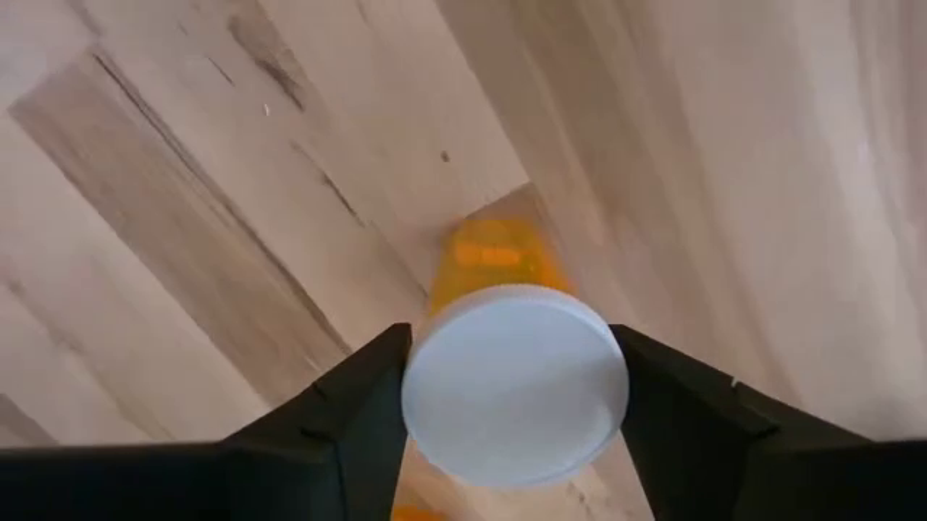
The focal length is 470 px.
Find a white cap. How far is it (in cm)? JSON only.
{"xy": [516, 384], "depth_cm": 8.1}
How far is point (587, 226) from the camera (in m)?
0.16
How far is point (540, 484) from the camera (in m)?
0.09
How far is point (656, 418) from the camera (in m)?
0.08
